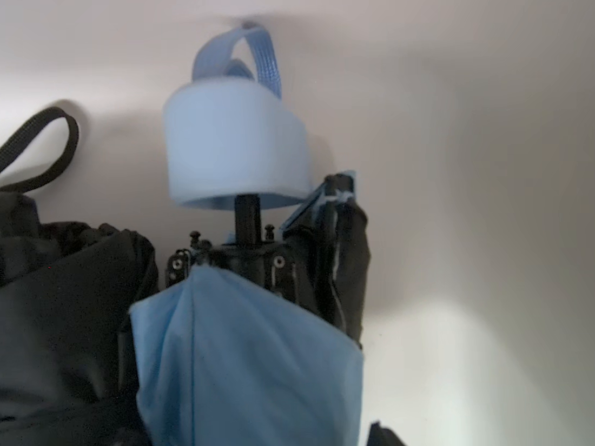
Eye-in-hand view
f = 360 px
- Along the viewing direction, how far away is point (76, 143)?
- Maybe 5.3 inches.
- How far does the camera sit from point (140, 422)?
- Approximately 3.9 inches.
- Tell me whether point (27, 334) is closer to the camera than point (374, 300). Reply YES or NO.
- YES
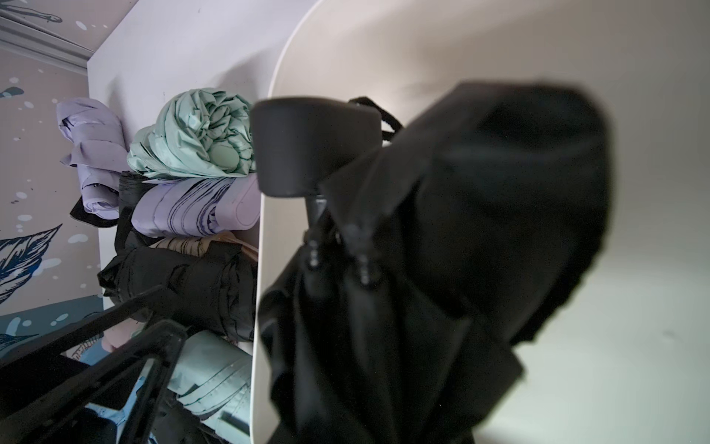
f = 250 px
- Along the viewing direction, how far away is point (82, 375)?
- Maybe 4.3 inches.
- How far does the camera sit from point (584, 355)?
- Approximately 4.9 inches.
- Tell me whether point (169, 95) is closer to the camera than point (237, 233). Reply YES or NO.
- NO
